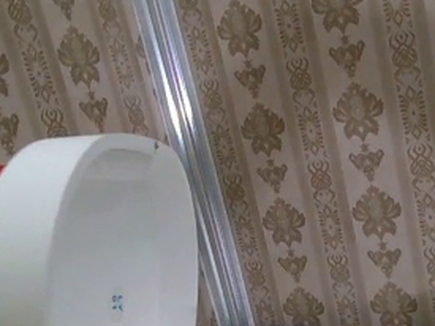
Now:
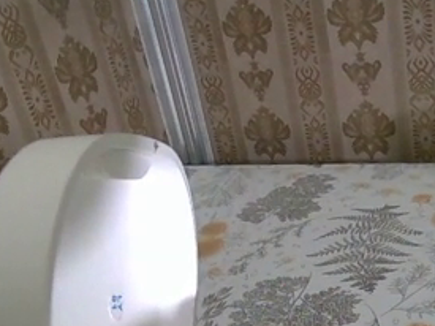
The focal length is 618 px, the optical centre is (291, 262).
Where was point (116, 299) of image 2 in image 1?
moved
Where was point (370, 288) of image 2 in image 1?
out of view
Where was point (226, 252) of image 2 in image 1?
out of view
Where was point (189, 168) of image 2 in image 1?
out of view
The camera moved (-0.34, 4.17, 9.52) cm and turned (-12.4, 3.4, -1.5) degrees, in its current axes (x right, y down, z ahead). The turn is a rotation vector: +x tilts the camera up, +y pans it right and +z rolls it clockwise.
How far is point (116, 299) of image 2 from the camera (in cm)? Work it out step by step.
Same point in image 1: it moved, so can't triangulate
Depth by eye ≈ 8.3 cm
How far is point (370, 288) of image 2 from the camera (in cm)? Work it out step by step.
Same point in image 1: out of view, so can't triangulate
Depth by eye ≈ 48.8 cm
